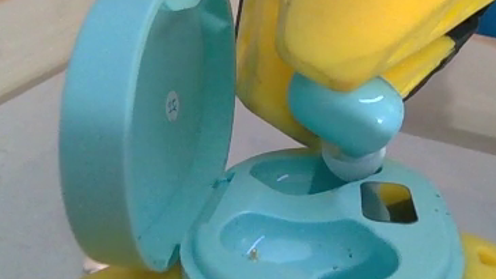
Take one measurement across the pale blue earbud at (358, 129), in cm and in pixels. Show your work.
True size ≈ 1.5 cm
Edge pixels: (304, 126), (397, 132)
Size in the image = sqrt((397 - 304)^2 + (132 - 126)^2) = 93 px
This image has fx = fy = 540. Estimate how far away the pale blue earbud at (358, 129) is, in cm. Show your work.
Depth = focal length * true size / size in the image = 540 * 1.5 / 93 = 8.7 cm
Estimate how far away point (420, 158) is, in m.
0.644
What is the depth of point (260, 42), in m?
0.108
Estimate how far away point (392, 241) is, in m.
0.072
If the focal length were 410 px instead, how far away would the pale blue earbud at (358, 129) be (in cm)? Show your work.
Depth = focal length * true size / size in the image = 410 * 1.5 / 93 = 6.6 cm
